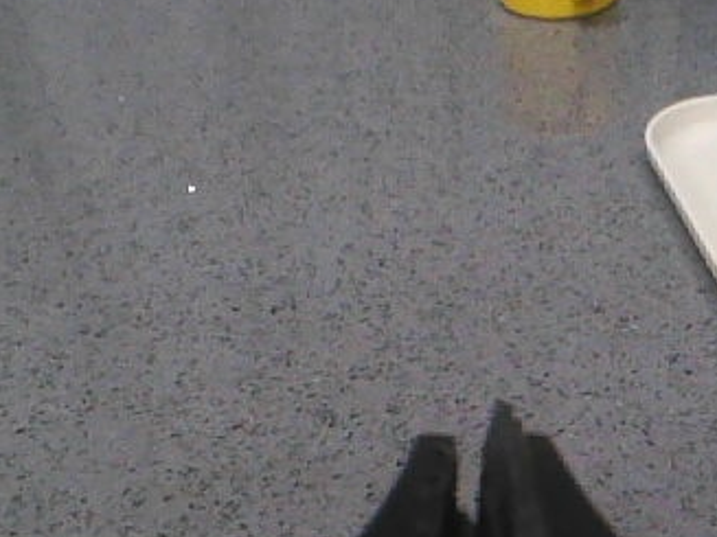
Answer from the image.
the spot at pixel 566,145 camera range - 0.454 metres
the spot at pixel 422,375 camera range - 0.342 metres
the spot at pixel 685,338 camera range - 0.340 metres
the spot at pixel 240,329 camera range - 0.374 metres
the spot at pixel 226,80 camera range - 0.548 metres
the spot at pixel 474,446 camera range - 0.313 metres
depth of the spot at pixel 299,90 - 0.529 metres
